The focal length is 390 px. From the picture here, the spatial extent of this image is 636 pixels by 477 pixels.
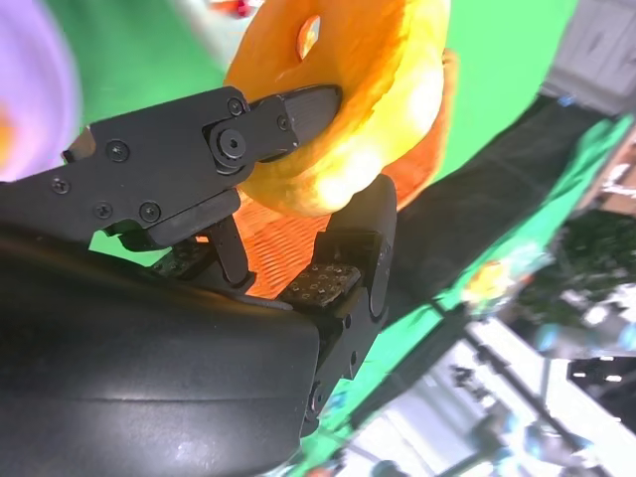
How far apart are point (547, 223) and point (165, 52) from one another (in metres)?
1.11

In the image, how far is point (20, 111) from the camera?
226mm

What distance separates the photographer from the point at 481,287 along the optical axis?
0.99 meters

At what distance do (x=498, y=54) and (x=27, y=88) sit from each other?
57.6cm

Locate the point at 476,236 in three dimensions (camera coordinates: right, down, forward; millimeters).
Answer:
(376, -4, 939)

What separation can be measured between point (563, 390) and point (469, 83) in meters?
1.32

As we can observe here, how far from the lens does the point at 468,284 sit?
97.8 cm

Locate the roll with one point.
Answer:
(343, 110)

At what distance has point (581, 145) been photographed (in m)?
1.02

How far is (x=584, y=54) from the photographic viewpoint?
182.2 cm

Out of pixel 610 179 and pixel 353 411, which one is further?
pixel 610 179

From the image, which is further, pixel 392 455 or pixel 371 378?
pixel 392 455

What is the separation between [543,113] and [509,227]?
1.343ft

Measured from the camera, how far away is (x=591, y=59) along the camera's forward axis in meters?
1.81

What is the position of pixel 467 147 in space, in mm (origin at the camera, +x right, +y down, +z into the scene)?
(261, -162, 693)

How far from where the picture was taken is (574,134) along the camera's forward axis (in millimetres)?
1051

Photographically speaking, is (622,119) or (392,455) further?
(392,455)

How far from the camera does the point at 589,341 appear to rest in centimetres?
110.8
